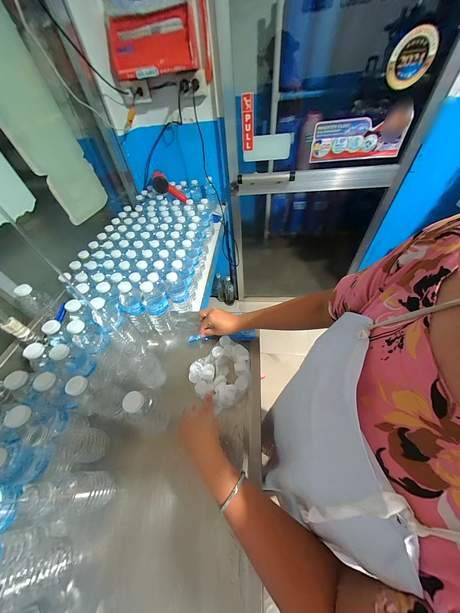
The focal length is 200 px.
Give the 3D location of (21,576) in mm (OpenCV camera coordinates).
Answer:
(-307, 398, 296)

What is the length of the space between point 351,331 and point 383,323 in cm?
4.1

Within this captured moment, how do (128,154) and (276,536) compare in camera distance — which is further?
(128,154)

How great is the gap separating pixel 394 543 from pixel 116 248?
2.965 feet

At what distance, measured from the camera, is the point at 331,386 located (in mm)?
244

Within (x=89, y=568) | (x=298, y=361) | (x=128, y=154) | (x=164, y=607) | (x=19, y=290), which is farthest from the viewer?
(x=298, y=361)

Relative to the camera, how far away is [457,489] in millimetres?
126

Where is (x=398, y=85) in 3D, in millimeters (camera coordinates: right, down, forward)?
(680, -892, 809)

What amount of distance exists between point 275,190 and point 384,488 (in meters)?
1.237

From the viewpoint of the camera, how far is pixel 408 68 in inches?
30.27

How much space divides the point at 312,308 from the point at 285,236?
213.3cm

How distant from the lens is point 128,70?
0.794 m

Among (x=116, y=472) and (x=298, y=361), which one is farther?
(x=298, y=361)

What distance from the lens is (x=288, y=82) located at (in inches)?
56.85

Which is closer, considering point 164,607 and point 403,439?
point 403,439

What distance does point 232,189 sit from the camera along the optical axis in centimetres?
109.9

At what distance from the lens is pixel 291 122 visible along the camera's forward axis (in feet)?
5.156

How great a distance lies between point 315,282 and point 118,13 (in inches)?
82.03

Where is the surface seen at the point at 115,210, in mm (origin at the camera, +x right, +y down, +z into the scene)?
(-600, -501, 1050)

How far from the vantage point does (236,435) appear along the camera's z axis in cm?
43.8

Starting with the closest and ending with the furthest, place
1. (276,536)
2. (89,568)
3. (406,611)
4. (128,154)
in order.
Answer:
(406,611), (276,536), (89,568), (128,154)

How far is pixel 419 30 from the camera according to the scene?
700 mm

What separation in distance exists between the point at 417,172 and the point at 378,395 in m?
1.360
